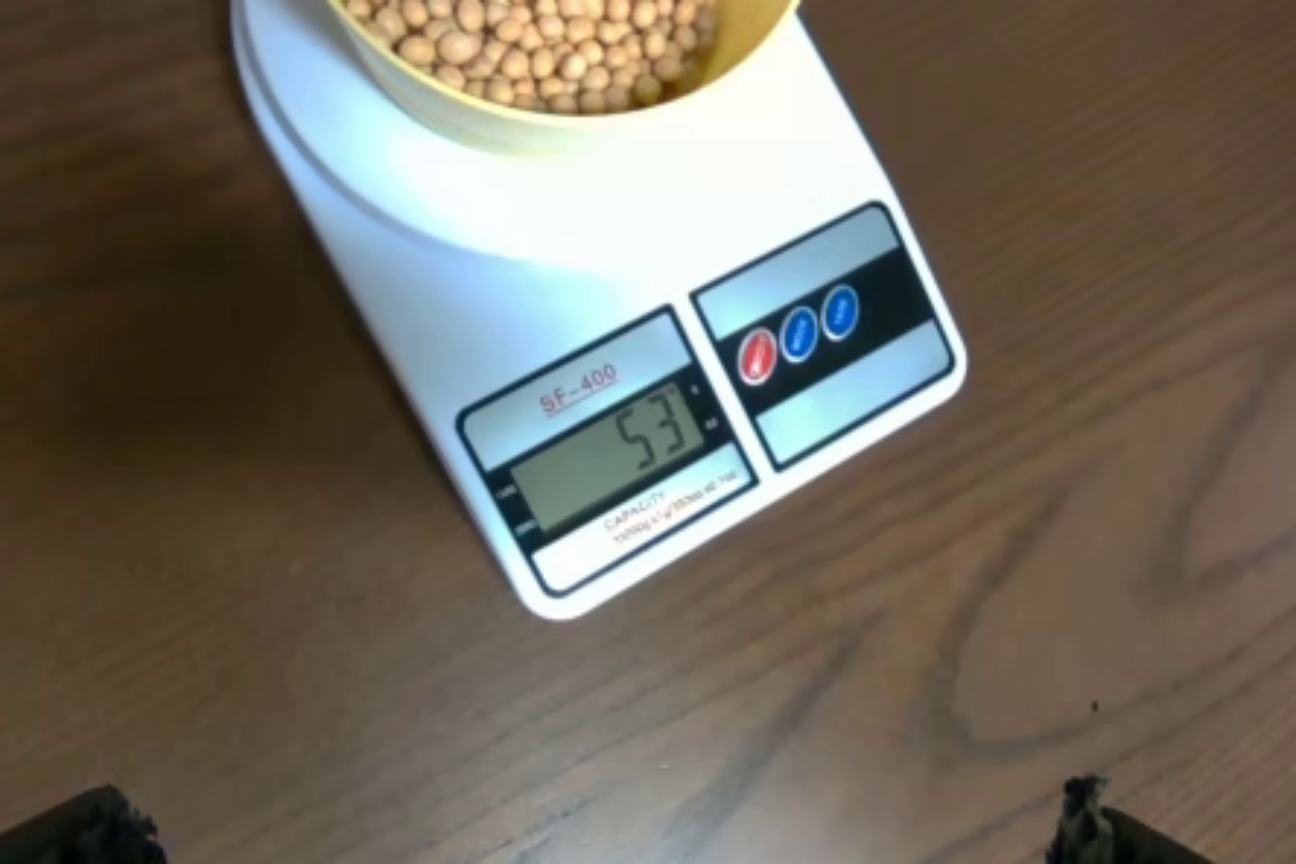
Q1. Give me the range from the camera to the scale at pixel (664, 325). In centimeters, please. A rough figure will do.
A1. 26 centimeters.

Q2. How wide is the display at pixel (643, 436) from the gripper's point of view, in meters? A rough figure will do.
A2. 0.02 meters.

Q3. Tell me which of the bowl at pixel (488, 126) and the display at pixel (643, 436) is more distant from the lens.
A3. The display.

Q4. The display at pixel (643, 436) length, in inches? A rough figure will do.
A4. 2 inches.

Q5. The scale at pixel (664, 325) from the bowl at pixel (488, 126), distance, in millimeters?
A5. 75 millimeters.

